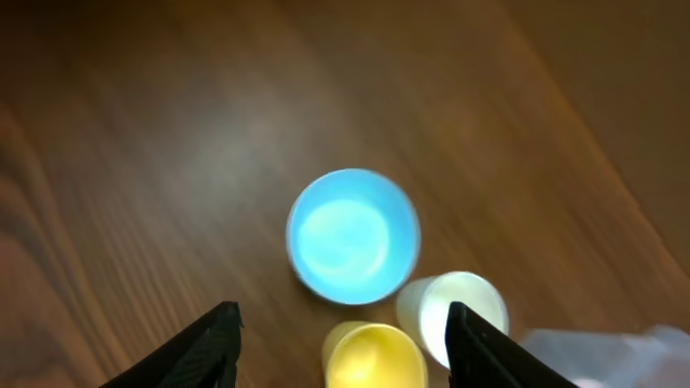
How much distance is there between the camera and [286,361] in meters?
0.318

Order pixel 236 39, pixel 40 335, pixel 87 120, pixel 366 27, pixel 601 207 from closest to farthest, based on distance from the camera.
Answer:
pixel 40 335, pixel 87 120, pixel 236 39, pixel 366 27, pixel 601 207

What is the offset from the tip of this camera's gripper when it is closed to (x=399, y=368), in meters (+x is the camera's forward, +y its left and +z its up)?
(0.194, -0.046, -0.110)

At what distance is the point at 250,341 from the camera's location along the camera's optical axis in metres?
0.314

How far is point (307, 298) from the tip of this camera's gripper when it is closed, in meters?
0.249

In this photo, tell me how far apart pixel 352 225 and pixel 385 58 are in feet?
0.655

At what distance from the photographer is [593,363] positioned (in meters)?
0.301

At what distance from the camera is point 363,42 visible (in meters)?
0.402

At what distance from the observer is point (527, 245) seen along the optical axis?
401mm

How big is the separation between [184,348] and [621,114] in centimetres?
59.5

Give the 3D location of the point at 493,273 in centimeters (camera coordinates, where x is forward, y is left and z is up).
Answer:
(38.4, -16.2, -8.6)

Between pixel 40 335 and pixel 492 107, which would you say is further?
pixel 492 107

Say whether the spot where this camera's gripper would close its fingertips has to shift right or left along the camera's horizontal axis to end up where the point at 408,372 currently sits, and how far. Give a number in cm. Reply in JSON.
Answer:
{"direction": "right", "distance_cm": 5.0}

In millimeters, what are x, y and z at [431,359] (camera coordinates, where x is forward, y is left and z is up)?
(349, -86, -165)

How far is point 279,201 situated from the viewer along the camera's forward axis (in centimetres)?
34.4

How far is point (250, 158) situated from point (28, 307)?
21.6 cm

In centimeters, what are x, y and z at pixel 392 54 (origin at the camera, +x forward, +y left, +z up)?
(40.8, -5.5, 16.5)

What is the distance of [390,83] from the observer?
1.313 feet

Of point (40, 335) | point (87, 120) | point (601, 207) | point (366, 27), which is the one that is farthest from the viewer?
point (601, 207)

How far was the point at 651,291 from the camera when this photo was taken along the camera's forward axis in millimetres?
431

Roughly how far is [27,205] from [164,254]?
0.118m

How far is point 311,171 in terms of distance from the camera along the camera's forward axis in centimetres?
35.7

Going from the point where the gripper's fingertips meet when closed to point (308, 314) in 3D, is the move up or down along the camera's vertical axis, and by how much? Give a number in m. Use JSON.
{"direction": "down", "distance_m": 0.079}

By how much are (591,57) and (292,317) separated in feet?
1.713

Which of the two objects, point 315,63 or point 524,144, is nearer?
point 315,63

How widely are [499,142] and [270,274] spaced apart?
0.305 metres

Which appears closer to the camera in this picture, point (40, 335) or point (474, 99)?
point (40, 335)
